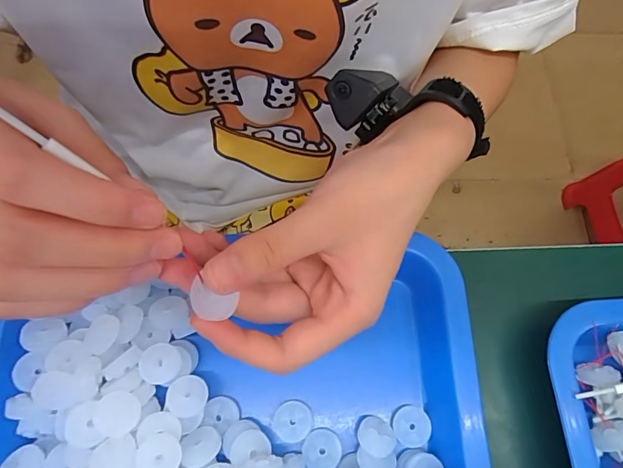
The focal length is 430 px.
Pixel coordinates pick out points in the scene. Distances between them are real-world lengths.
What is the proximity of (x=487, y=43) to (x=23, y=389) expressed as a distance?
36.1 centimetres

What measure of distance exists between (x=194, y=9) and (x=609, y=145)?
125.7cm

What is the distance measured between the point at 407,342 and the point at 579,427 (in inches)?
3.84

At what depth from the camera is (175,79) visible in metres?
0.34

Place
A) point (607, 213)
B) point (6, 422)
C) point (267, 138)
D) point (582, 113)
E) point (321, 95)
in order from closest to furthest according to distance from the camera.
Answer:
point (6, 422) → point (321, 95) → point (267, 138) → point (607, 213) → point (582, 113)

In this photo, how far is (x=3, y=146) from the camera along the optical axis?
0.12m

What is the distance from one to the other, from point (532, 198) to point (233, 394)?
115.1 cm

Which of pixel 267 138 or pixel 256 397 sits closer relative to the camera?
pixel 256 397

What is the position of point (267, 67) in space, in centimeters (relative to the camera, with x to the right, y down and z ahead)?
(-3.4, -13.0, 33.1)

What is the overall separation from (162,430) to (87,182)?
0.481 feet

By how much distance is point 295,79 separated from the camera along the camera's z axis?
339 mm

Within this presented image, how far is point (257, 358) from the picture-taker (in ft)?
0.58

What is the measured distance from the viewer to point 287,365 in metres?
0.18

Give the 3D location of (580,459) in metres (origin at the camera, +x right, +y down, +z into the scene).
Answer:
(0.138, 0.115, 0.214)

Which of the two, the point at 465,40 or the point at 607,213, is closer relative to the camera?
the point at 465,40

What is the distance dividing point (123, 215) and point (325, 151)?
0.29m

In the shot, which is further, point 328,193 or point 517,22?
point 517,22

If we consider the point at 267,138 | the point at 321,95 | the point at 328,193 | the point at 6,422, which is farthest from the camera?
the point at 267,138

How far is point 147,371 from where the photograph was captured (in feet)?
0.77

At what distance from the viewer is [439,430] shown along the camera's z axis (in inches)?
9.22

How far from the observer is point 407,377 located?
0.835ft

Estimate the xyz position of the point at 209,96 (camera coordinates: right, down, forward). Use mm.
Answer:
(-86, -117, 363)

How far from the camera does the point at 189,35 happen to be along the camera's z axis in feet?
0.95
